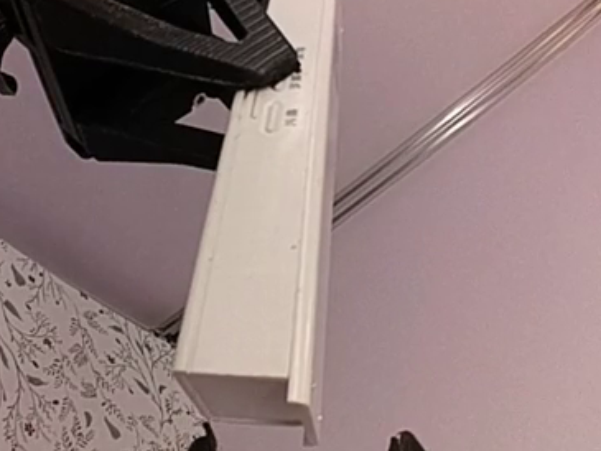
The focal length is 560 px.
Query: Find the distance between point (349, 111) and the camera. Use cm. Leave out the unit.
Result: 81
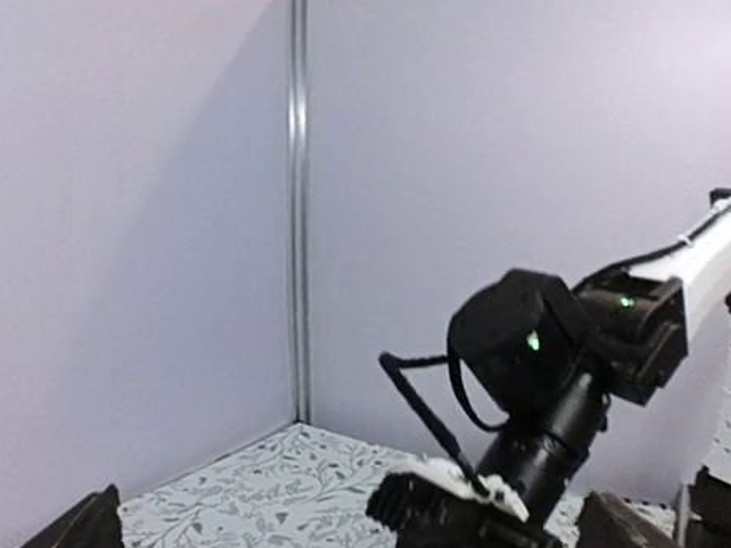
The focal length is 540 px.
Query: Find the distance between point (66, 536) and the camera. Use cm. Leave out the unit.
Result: 7
